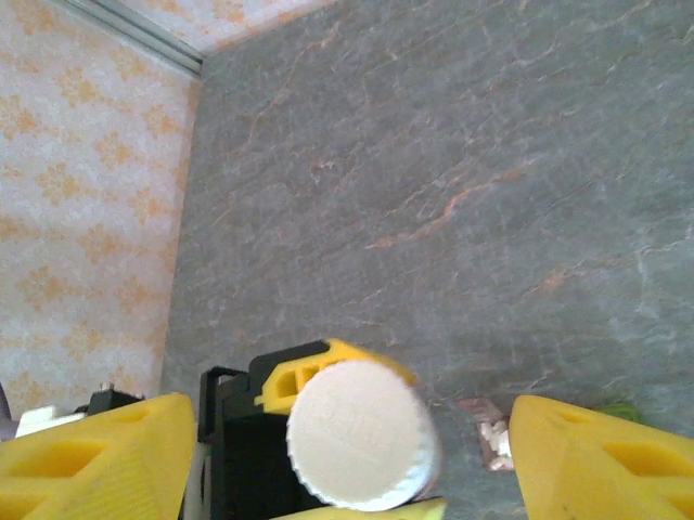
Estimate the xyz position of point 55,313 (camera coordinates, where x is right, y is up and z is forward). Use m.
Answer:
(-0.409, -0.079, 0.581)

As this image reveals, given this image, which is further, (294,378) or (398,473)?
(294,378)

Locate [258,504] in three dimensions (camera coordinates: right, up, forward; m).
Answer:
(-0.040, -0.107, 0.181)

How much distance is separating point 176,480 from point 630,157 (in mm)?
363

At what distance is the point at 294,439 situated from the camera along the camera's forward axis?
12.6 cm

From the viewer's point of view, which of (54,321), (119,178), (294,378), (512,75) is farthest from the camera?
(119,178)

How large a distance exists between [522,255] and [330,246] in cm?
20.9

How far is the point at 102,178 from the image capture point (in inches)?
24.66

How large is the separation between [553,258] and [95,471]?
1.141ft

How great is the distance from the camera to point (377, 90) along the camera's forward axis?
0.472 metres

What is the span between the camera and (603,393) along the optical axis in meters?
0.310

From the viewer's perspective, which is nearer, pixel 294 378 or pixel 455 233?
pixel 294 378

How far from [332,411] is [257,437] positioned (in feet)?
0.290

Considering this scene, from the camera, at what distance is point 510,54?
0.388 metres

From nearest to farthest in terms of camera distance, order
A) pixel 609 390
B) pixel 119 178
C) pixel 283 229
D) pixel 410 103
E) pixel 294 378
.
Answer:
pixel 294 378, pixel 609 390, pixel 410 103, pixel 283 229, pixel 119 178

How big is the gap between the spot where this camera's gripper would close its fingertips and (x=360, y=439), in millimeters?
33

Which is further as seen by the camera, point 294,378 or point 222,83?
point 222,83

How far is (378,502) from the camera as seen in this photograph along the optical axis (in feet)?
0.374

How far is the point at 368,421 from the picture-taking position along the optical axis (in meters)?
0.124

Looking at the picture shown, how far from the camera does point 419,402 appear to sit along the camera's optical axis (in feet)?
0.418

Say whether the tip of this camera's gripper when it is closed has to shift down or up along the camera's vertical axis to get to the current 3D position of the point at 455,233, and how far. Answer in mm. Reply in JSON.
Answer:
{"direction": "up", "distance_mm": 57}

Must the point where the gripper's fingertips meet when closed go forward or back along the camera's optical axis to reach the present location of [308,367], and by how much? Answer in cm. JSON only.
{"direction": "forward", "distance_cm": 9.1}

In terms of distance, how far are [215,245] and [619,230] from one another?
492 mm

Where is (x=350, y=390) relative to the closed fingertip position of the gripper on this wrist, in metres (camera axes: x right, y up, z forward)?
(-0.001, -0.006, 0.036)

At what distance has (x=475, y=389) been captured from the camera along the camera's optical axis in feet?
1.200

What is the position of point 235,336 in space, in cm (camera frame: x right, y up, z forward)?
(-15.1, -10.5, 55.5)

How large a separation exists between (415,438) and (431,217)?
0.313 m
